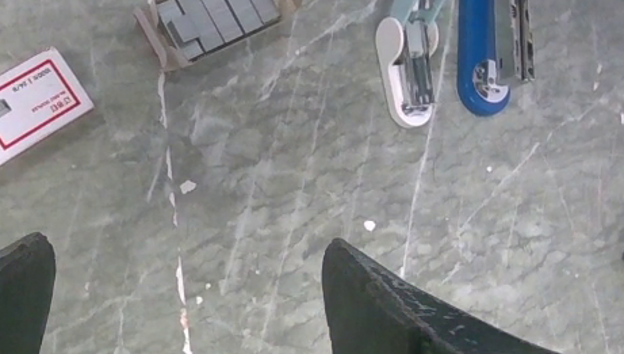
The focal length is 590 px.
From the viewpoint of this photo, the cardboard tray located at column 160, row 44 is 29.5 cm away.
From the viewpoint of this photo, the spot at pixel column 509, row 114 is 41.7 cm away.
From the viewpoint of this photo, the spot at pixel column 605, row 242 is 44.0 cm away.
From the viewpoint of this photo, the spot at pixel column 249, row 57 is 33.5 cm away.
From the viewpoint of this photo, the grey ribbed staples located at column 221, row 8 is 32.5 cm away.
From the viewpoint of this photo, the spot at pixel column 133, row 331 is 28.6 cm away.
